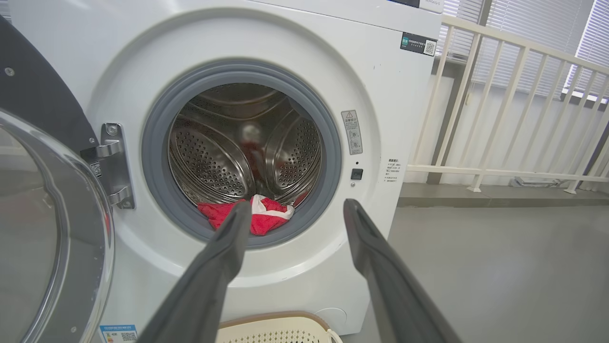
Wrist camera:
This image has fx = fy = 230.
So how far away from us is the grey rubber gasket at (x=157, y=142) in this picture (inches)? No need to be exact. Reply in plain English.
In camera coordinates, the grey rubber gasket at (x=157, y=142) has a depth of 14 in.

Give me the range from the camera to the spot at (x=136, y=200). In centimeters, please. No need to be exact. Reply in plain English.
From the lens, the spot at (x=136, y=200) is about 37 cm away.

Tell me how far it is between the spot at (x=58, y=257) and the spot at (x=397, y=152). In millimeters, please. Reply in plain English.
The segment joining the spot at (x=58, y=257) and the spot at (x=397, y=152) has a length of 493 mm.

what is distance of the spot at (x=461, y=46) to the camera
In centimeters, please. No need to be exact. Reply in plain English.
The range from the camera to the spot at (x=461, y=46) is 135 cm.

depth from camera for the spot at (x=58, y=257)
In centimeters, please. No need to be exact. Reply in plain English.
The range from the camera to the spot at (x=58, y=257) is 24 cm.

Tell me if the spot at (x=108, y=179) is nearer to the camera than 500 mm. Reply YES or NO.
YES

